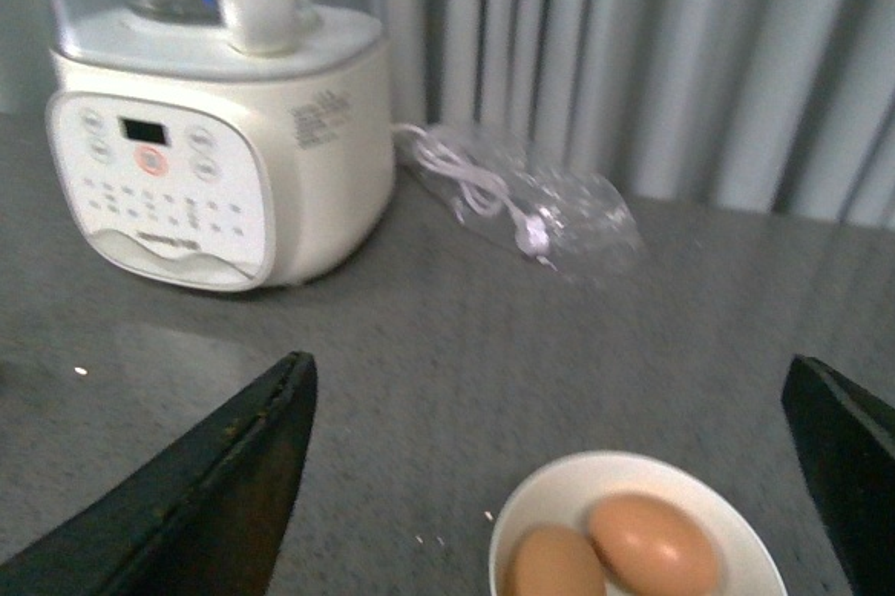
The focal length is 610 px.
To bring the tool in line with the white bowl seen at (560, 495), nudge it right.
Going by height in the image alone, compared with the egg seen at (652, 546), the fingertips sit higher.
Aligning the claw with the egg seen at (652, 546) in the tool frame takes 6.0 cm right and 17.4 cm down.
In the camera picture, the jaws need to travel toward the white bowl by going down.
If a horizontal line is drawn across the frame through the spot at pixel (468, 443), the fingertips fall above it.
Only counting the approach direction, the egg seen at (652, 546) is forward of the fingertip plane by 8.2 cm.
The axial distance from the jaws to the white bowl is 10.8 cm.
